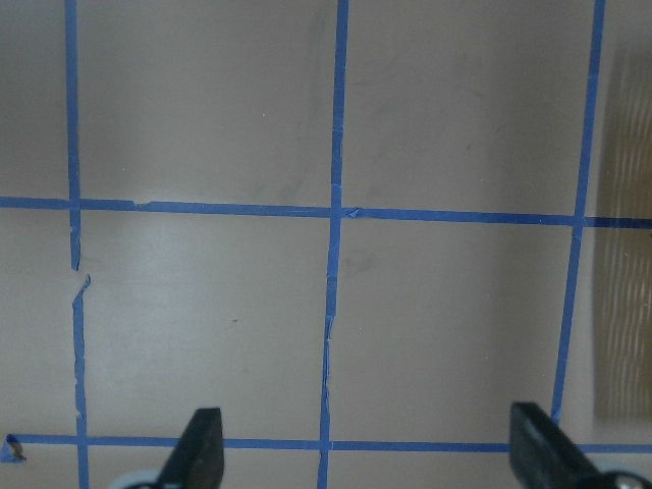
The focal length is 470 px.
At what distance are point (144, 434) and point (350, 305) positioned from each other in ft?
0.81

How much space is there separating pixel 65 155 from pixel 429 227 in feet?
1.14

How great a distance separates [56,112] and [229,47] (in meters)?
0.17

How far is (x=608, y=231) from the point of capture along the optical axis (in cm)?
46.4

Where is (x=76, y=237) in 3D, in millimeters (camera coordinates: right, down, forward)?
(-238, -6, 448)

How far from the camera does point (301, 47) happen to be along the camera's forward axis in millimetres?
430

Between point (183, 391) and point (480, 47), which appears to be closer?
point (480, 47)

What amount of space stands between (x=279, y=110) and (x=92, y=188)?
19.0cm

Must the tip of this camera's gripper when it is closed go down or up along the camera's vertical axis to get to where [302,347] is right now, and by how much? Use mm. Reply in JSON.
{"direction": "down", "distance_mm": 45}

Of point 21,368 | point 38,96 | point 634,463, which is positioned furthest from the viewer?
point 634,463

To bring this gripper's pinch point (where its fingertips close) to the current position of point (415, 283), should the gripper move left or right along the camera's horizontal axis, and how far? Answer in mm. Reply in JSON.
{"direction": "right", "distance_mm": 74}

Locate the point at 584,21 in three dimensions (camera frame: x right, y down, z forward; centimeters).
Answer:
(23.6, -20.5, 43.4)

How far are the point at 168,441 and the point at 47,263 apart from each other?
0.21 metres

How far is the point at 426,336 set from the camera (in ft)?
1.55

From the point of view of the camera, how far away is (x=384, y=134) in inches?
17.45

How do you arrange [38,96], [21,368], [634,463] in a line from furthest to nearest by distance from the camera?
[634,463], [21,368], [38,96]

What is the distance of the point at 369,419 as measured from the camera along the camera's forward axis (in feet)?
1.59

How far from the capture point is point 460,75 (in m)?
0.44

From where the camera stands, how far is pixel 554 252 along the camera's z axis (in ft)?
1.52

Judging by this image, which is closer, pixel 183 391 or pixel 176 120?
pixel 176 120

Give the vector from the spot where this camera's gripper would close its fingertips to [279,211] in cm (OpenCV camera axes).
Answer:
(-5.8, -8.9, 29.1)

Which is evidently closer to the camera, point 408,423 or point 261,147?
point 261,147

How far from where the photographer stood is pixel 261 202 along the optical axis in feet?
1.47

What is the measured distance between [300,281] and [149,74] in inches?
9.26

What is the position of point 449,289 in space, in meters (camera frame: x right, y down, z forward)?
(0.120, 0.045, 0.467)

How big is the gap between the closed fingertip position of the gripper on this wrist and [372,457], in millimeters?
371

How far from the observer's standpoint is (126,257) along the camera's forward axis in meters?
0.45
